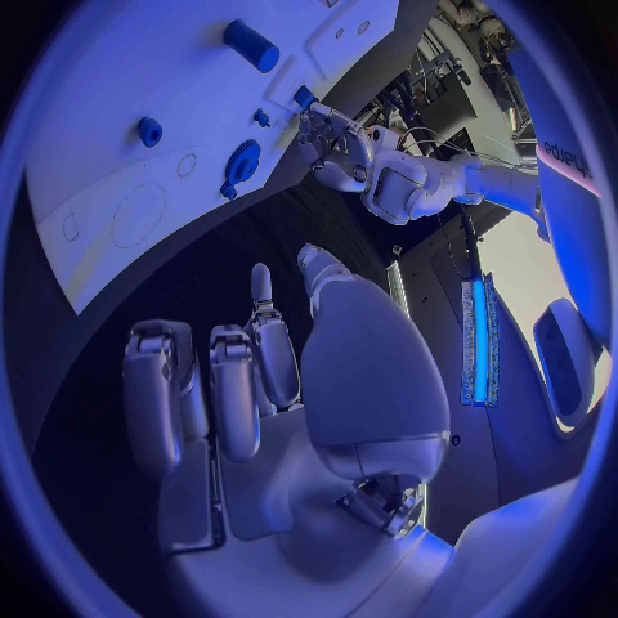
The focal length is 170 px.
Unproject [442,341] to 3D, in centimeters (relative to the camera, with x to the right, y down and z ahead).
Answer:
(129.7, 25.1, 132.2)

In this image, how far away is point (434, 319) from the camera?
1488mm

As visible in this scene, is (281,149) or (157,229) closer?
(157,229)

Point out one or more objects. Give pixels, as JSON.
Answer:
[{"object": "blue cylinder", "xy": [250, 44]}]

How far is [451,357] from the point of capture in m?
1.193

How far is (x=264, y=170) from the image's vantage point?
1.008ft

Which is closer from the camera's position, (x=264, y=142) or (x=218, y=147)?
(x=218, y=147)

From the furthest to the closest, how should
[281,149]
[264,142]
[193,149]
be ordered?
[281,149] > [264,142] > [193,149]

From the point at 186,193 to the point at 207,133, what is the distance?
7.1 centimetres

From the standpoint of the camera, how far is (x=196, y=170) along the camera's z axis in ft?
0.482

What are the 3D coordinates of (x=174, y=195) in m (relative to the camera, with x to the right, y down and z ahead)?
(-0.141, -0.099, 0.142)

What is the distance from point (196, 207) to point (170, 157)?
101mm

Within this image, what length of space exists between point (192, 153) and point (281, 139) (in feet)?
0.630

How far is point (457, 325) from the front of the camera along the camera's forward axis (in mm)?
1274

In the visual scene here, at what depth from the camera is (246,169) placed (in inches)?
8.11

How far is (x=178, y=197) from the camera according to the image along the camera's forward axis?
0.150 meters

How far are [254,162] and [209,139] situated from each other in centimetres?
10.1

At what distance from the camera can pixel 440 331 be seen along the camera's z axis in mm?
1377
